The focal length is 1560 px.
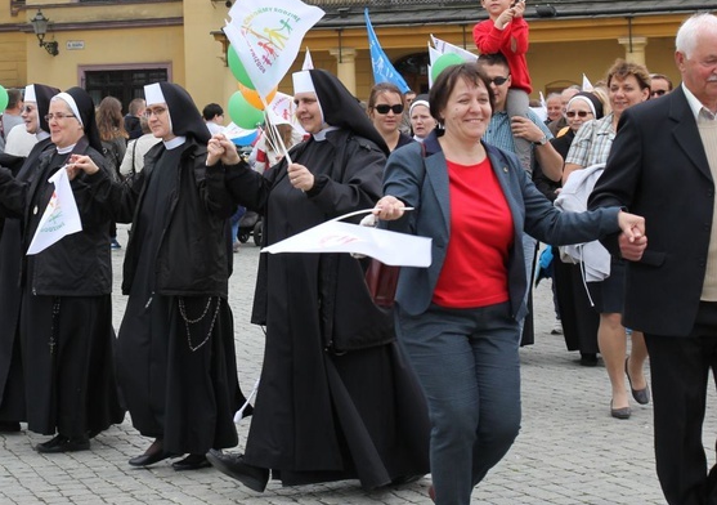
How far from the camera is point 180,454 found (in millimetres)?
7867

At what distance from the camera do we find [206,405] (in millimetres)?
7865

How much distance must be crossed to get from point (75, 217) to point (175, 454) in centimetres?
135

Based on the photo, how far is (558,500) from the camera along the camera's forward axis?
23.3 feet

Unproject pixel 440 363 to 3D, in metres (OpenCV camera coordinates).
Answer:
(0.30, 0.41, 5.80)

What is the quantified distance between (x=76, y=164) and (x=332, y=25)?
1173 inches

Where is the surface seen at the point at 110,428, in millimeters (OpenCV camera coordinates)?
(-1432, 1013, 8995)

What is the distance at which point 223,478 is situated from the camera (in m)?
7.73

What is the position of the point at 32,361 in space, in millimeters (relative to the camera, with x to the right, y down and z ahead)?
(-1765, 590, 8448)

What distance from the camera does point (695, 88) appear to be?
601cm

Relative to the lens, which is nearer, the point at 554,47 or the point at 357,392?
the point at 357,392

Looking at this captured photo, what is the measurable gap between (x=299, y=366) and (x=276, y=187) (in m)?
0.88

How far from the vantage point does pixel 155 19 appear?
42791 mm

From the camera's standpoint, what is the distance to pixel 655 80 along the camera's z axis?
11.4m

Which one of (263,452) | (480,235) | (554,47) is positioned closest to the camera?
(480,235)

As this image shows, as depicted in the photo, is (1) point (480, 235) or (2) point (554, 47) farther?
(2) point (554, 47)

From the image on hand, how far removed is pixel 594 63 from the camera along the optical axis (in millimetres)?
37500

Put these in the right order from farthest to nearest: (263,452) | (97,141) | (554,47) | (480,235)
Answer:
(554,47) → (97,141) → (263,452) → (480,235)

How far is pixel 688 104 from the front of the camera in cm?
604

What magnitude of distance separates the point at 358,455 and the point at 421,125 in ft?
10.8

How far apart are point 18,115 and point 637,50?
21397 mm

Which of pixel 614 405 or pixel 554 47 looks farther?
pixel 554 47

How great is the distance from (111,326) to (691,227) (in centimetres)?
380
